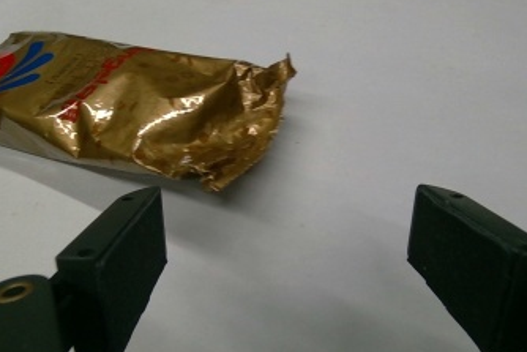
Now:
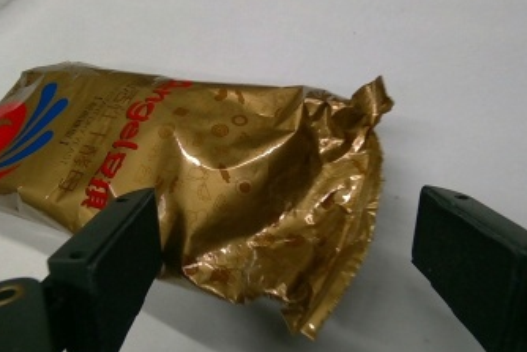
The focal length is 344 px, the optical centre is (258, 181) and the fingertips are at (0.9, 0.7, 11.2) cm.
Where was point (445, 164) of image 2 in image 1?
[338, 125]
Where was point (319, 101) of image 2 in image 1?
[245, 67]
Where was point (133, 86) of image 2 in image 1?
[108, 47]
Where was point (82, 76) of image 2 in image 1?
[65, 39]
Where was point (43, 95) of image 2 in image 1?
[30, 50]
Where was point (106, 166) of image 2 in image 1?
[80, 93]
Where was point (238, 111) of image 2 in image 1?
[187, 70]
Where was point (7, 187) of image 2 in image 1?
out of view
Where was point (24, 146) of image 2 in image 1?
[12, 81]
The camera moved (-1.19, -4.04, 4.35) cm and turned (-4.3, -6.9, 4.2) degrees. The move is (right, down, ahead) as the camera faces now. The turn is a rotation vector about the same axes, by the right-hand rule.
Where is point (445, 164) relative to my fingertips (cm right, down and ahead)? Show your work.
Same point in image 1: (338, 125)
Lens distortion: small
With the camera's turn undone = (338, 125) rotated by (4.3, 6.9, -4.2) degrees = (379, 88)
Disparity in y = 88 - 164 = -76 px
Pixels from centre = 88 - 181 = -93 px
Depth = (focal length * move down - pixels from centre * move ahead) / disparity = (344 * (-4.04) - (-93) * 4.35) / (-76) = (-1389.76 - (-404.55)) / (-76) = -985.21 / (-76) = 13.0 cm
Right of the camera = (x - centre x) * depth / focal length = (445 - 258) * 13.0 / 344 = 7.1 cm
Down from the camera = (y - centre y) * depth / focal length = (164 - 181) * 13.0 / 344 = -0.6 cm
Offset = (right, down, depth) - fingertips = (7.1, -0.6, 13.0) - (0.9, 0.7, 11.2) = (6.2, -1.3, 1.8) cm
Is that point where the fingertips would close? no
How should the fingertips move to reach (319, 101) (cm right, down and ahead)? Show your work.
Same point in image 1: (245, 67)
Lens distortion: small
With the camera's turn undone = (245, 67) rotated by (4.3, 6.9, -4.2) degrees = (277, 37)
Disparity in y = 37 - 101 = -64 px
Pixels from centre = 37 - 181 = -144 px
Depth = (focal length * move down - pixels from centre * move ahead) / disparity = (344 * (-4.04) - (-144) * 4.35) / (-64) = (-1389.76 - (-626.4)) / (-64) = -763.36 / (-64) = 11.9 cm
Right of the camera = (x - centre x) * depth / focal length = (319 - 258) * 11.9 / 344 = 2.1 cm
Down from the camera = (y - centre y) * depth / focal length = (101 - 181) * 11.9 / 344 = -2.8 cm
Offset = (right, down, depth) - fingertips = (2.1, -2.8, 11.9) - (0.9, 0.7, 11.2) = (1.2, -3.5, 0.7) cm
Is that point where the fingertips would close? no
